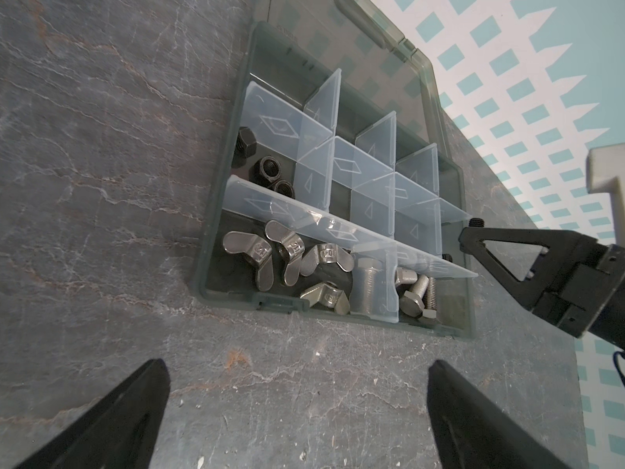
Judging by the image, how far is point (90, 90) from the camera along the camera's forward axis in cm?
16.0

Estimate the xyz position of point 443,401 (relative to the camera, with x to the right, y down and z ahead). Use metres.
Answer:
(0.040, 0.047, 0.084)

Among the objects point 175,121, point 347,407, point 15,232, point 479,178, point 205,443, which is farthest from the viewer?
point 479,178

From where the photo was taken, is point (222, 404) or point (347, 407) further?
point (347, 407)

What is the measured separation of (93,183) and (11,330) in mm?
83

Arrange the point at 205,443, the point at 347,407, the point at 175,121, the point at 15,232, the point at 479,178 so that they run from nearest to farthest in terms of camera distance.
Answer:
1. the point at 15,232
2. the point at 205,443
3. the point at 175,121
4. the point at 347,407
5. the point at 479,178

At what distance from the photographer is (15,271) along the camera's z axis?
128 mm

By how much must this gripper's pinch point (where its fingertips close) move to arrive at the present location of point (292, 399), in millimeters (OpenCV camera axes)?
(-9, 74, 116)

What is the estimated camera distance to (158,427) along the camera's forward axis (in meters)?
0.095

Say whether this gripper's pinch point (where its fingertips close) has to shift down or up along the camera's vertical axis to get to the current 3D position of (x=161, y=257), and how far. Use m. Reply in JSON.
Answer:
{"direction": "up", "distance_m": 0.033}

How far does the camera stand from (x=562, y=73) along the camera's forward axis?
42.3cm

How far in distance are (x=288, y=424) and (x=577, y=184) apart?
0.727 metres

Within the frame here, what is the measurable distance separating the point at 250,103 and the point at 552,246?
26.0cm

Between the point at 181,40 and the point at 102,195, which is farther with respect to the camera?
the point at 181,40

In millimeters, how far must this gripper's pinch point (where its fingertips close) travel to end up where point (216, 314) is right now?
110

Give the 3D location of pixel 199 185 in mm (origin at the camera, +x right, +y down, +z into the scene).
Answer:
(-87, -35, 194)

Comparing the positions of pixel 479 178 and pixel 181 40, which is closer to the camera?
pixel 181 40

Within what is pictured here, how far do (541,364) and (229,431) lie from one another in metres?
0.597

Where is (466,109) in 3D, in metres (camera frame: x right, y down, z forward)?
(0.287, -0.220, 0.506)

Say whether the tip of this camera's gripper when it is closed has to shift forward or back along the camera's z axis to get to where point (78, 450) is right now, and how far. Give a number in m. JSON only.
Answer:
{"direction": "back", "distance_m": 0.035}

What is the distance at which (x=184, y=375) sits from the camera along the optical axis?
168 mm

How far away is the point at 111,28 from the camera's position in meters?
0.173

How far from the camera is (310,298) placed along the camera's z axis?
0.212 meters

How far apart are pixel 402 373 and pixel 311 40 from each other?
361mm

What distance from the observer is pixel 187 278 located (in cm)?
17.8

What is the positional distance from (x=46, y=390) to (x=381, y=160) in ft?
0.930

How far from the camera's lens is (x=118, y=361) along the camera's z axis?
0.148 m
